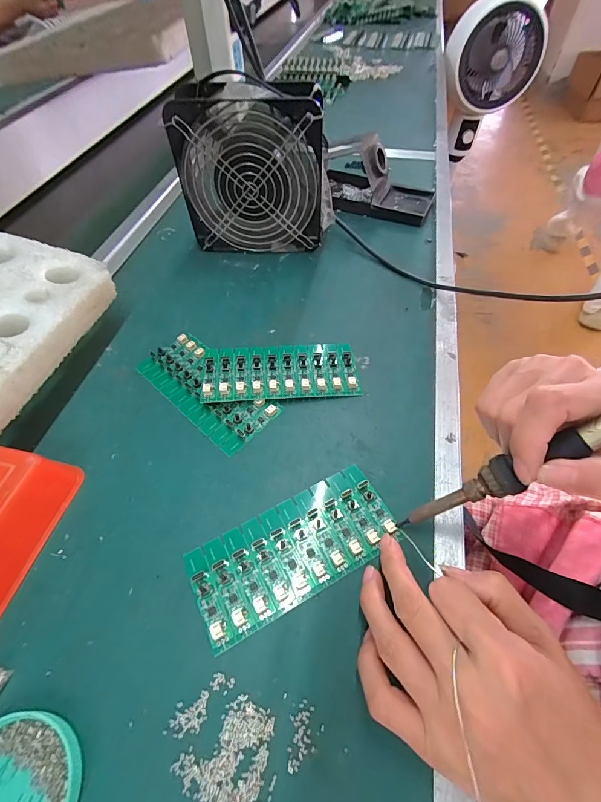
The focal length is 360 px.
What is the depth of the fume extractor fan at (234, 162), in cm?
39.9
